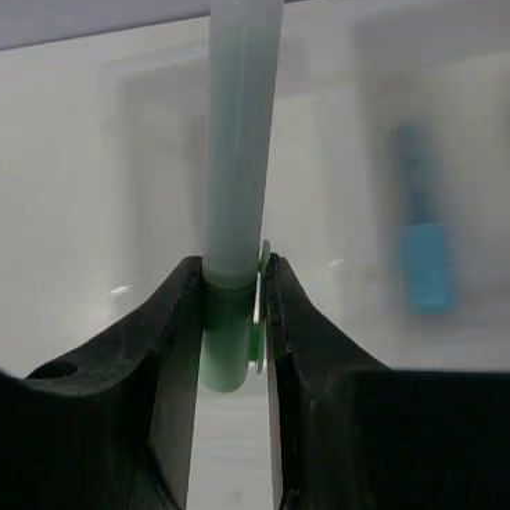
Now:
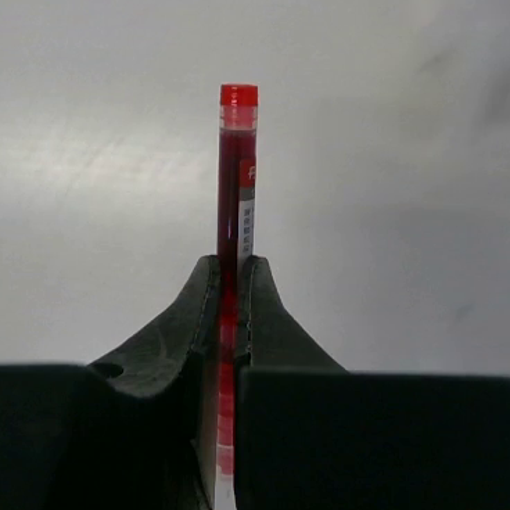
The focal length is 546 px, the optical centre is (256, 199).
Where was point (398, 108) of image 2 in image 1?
hidden
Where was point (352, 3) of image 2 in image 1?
[180, 238]
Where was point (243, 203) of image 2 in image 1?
moved
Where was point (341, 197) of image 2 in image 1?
hidden
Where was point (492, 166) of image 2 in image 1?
hidden
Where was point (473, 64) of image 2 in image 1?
hidden
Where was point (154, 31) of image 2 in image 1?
[60, 267]
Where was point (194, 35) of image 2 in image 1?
[83, 268]
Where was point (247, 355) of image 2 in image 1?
on the gripper
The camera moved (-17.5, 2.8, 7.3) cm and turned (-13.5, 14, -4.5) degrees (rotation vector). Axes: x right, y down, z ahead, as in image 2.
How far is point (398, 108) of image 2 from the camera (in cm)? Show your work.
Match in image 1: hidden, so can't triangulate
Depth ≈ 25.3 cm
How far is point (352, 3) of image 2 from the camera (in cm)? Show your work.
Match in image 1: (180, 238)
Lens distortion: small
With the camera's turn undone = (180, 238) rotated by (13.5, -14, 4.5) degrees = (36, 94)
Shift in x = 36 - 352 = -316 px
Pixels from centre = 36 - 256 = -220 px
Depth = (focal length · move right - pixels from centre · move ahead) / shift = (546 · (-17.5) - (-220) · 7.3) / (-316) = (-9555 - (-1606)) / (-316) = -7949 / (-316) = 25.2 cm
